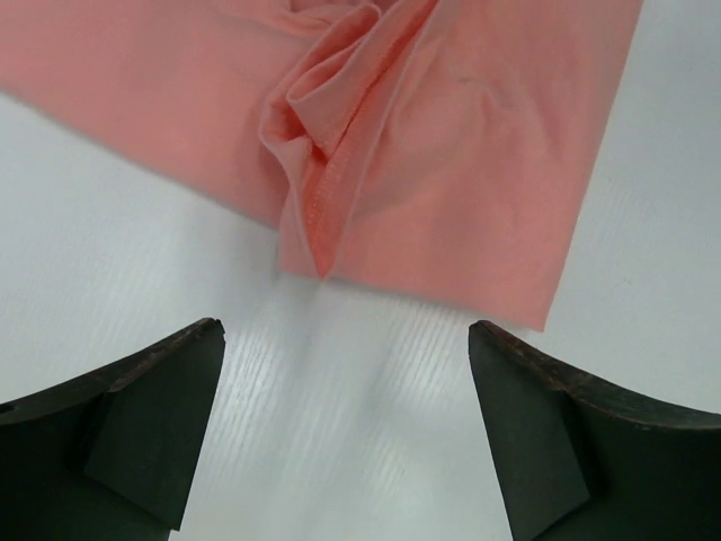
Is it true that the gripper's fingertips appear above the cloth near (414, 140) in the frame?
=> No.
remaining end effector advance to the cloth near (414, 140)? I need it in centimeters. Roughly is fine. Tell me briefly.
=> Still 12 cm.
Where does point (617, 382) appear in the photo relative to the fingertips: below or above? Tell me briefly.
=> In the photo, point (617, 382) is below the fingertips.
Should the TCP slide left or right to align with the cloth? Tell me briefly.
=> The cloth? right.
